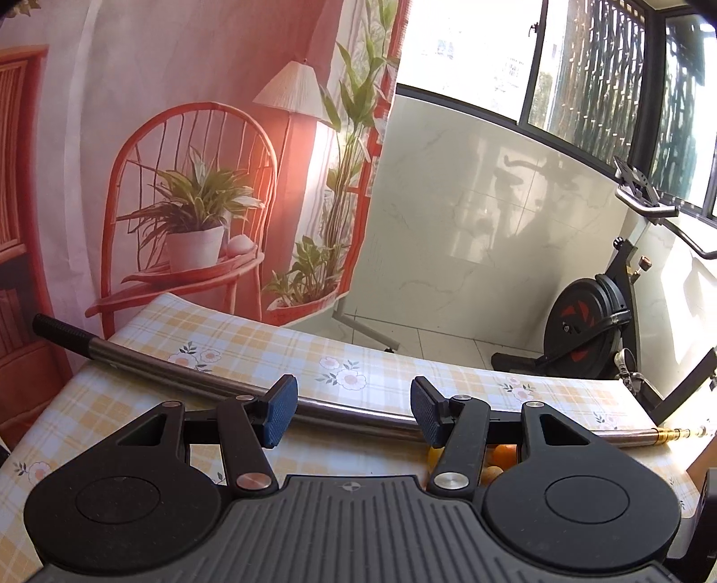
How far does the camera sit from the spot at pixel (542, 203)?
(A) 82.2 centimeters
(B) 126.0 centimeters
B
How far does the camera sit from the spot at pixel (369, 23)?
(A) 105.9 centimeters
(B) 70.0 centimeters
B
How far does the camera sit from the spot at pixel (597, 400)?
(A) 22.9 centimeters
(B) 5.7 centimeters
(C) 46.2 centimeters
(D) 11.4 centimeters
C
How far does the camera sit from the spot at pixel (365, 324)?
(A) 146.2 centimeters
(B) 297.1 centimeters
A
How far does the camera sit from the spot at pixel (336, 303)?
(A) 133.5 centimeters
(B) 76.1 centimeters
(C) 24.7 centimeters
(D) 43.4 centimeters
A
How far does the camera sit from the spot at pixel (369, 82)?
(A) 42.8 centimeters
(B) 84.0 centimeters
B
